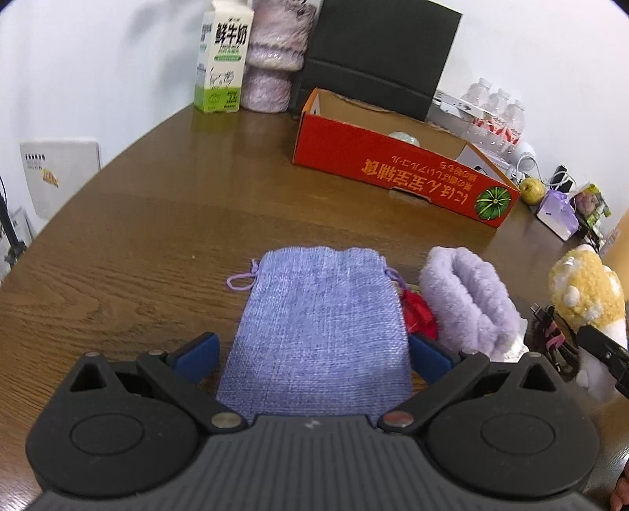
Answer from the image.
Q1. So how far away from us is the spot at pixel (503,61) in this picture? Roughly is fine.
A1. 19 inches

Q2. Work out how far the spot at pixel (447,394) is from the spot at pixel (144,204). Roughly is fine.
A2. 11 inches

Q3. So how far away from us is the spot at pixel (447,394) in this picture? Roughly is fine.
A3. 3 inches

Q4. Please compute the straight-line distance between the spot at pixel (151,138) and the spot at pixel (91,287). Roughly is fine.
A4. 11 inches

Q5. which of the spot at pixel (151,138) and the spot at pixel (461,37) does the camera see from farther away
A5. the spot at pixel (461,37)

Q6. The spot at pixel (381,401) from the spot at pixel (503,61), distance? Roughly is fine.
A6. 31 inches

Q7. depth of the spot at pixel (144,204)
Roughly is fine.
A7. 9 inches

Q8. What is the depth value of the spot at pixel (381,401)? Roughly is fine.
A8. 4 inches

